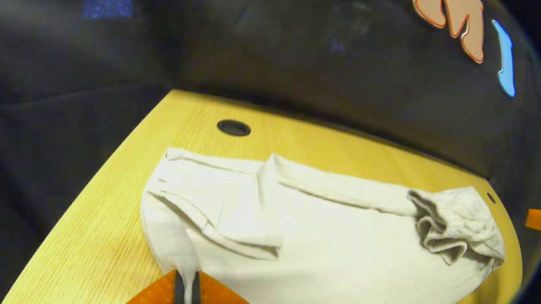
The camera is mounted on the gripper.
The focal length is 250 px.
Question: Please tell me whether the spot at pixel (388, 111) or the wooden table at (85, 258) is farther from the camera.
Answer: spot at pixel (388, 111)

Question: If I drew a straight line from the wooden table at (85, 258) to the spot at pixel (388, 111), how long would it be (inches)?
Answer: 22.5

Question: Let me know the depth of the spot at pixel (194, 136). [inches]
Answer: 13.3

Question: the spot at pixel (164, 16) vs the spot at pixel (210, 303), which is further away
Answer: spot at pixel (164, 16)

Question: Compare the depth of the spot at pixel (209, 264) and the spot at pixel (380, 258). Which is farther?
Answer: spot at pixel (380, 258)

